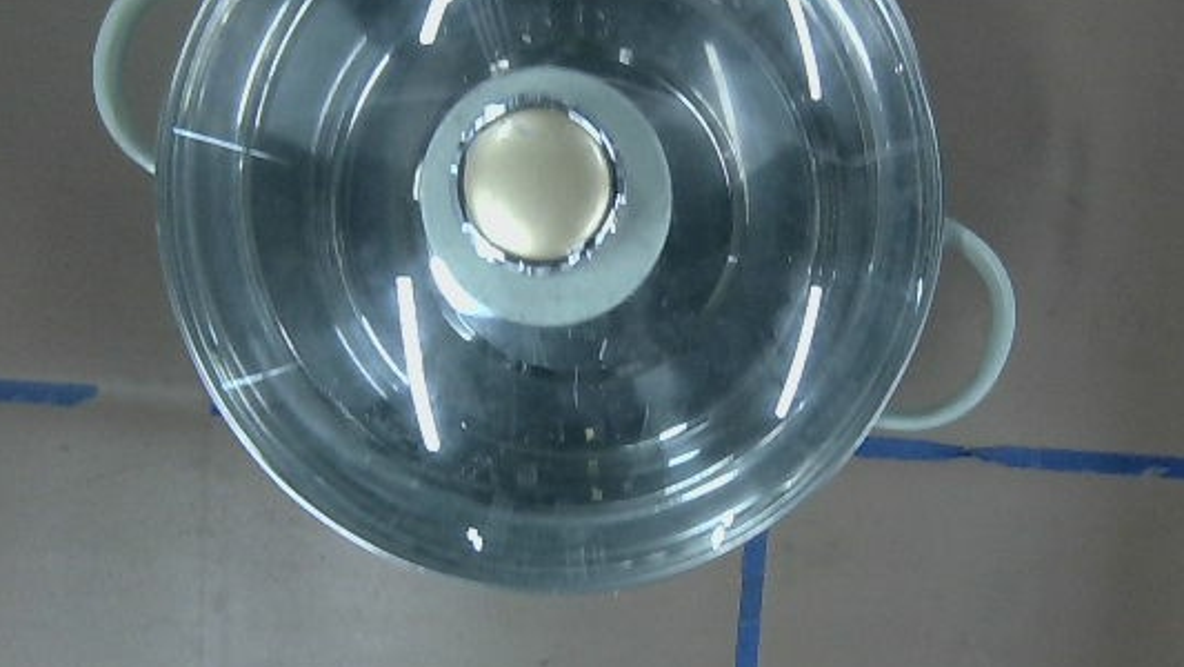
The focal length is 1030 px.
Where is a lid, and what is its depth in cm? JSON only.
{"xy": [549, 183], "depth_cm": 26.2}
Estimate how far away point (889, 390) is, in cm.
33.4
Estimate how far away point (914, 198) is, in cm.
33.1
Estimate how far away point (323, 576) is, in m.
0.473
